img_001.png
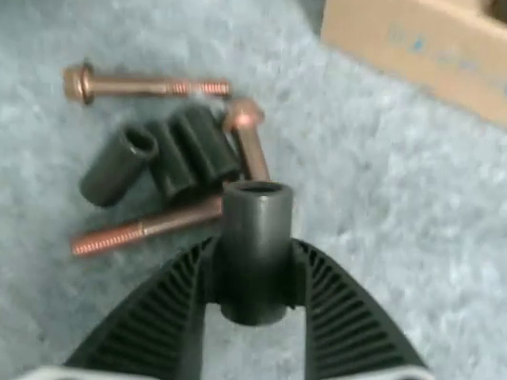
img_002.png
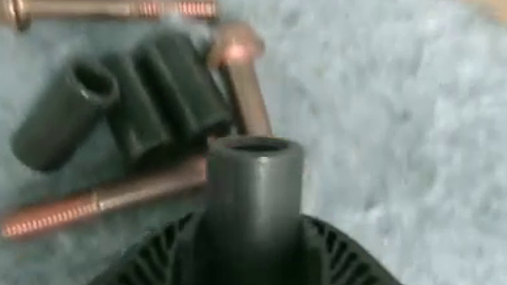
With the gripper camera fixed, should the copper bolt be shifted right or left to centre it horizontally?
right
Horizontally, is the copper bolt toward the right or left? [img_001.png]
left
